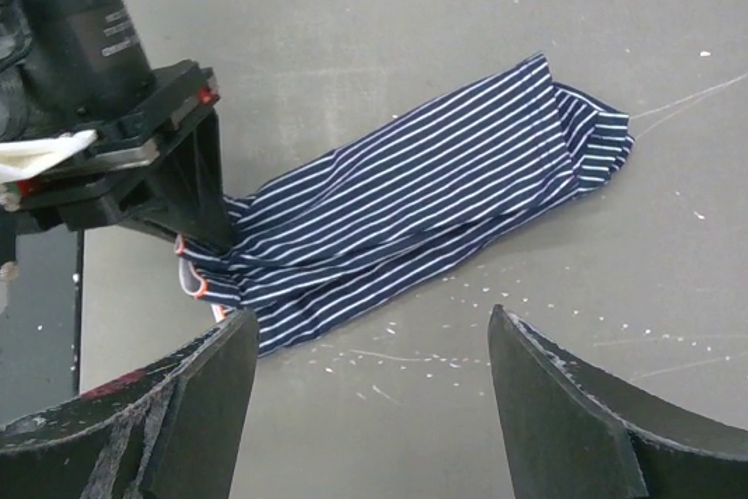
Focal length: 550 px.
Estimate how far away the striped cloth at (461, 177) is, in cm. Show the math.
Actual span ~ 25.7 cm
Edge pixels: (204, 300), (608, 108)
Apparent span = sqrt((608 - 204)**2 + (300 - 108)**2) = 447 px
Depth = focal length * actual span / apparent span = 550 * 25.7 / 447 = 31.6 cm
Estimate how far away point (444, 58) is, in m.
0.355
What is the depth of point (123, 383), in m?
0.096
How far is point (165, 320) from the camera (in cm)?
31.4
